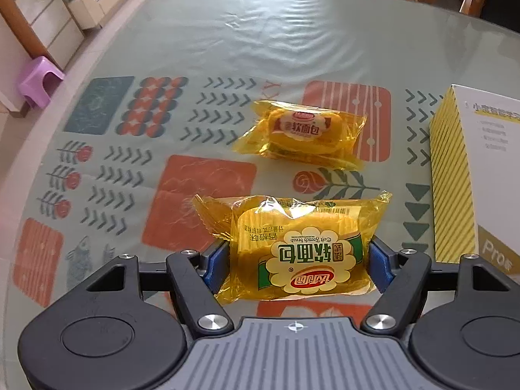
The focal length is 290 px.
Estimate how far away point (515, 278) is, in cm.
15.6
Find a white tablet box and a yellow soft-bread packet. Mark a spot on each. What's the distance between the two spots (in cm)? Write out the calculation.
White tablet box: at (518, 170), depth ≈ 19.3 cm
Yellow soft-bread packet: at (320, 136), depth ≈ 25.3 cm
Gap across the image ≈ 17.1 cm
Depth gap = 25.3 - 19.3 = 6.0 cm
Straight-line distance = sqrt(gap across the image^2 + depth gap^2) = sqrt(17.1^2 + 6.0^2) = 18.1 cm
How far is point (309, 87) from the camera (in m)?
0.32
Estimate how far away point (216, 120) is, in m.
0.31
